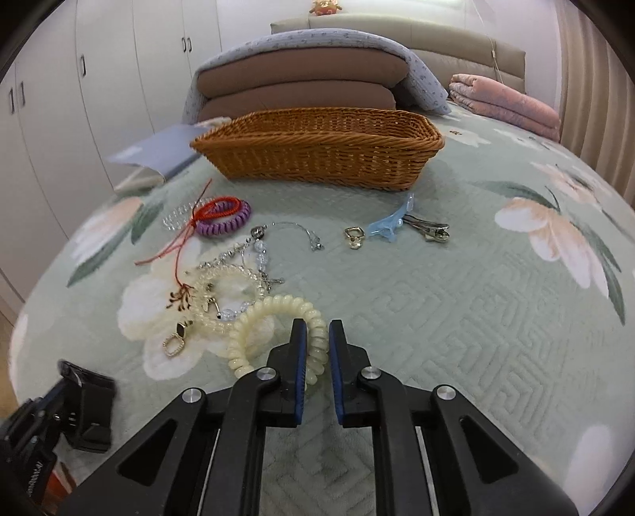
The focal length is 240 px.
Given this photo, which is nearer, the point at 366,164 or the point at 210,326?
the point at 210,326

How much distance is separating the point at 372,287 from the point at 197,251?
14.7 centimetres

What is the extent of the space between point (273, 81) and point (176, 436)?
0.768 m

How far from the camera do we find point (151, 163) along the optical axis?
1.092 feet

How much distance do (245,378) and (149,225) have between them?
25.6cm

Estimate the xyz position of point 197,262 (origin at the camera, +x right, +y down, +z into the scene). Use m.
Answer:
(-0.098, -0.002, 0.184)

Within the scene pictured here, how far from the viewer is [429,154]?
187 mm

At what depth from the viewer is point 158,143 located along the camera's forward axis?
0.394m

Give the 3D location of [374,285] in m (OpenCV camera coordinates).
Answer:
(0.037, 0.014, 0.154)

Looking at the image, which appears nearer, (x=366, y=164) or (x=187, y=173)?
(x=366, y=164)

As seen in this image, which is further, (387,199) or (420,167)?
(387,199)

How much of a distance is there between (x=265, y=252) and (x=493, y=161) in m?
0.418

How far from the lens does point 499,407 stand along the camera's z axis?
0.280ft

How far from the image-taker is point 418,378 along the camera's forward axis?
0.108 m

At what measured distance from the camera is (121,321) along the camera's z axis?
5.69 inches

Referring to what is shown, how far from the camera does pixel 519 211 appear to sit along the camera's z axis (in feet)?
0.675

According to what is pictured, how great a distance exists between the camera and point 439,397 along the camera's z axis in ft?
0.205
